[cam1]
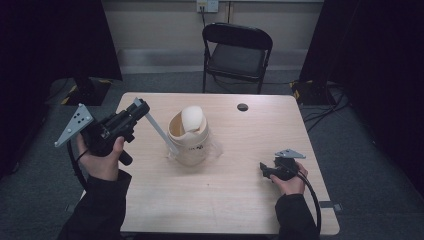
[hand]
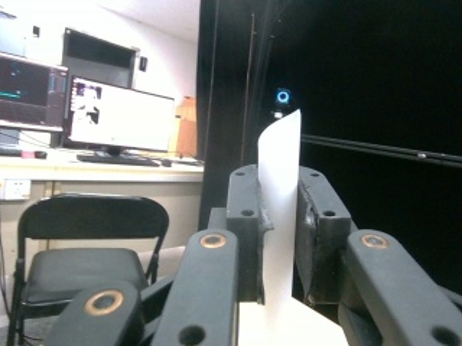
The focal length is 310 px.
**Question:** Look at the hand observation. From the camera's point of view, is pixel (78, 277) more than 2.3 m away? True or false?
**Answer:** false

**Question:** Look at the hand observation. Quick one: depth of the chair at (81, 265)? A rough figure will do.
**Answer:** 1.2 m

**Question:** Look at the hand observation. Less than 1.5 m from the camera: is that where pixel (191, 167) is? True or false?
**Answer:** false

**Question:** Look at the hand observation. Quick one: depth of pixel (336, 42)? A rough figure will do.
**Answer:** 1.5 m

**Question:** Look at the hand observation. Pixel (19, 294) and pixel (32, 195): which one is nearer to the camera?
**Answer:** pixel (19, 294)

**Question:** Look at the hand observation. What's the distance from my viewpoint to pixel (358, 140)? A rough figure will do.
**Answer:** 1.4 m

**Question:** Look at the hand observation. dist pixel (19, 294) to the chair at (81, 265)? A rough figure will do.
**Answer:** 0.2 m

